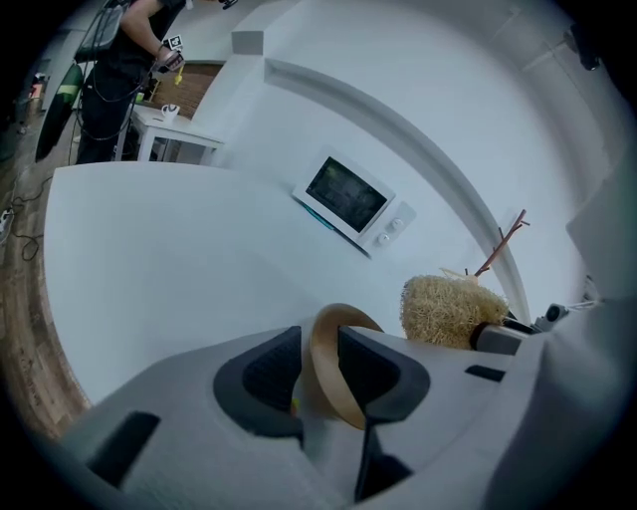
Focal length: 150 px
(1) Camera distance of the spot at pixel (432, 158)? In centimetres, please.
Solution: 74.8
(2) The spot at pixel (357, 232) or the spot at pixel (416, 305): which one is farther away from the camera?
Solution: spot at pixel (357, 232)
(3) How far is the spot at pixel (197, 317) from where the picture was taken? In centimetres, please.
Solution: 9.9
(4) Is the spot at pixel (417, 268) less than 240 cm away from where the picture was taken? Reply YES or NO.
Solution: YES
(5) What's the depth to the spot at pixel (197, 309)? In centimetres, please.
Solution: 10.3
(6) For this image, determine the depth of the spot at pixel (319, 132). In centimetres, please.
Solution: 85.3
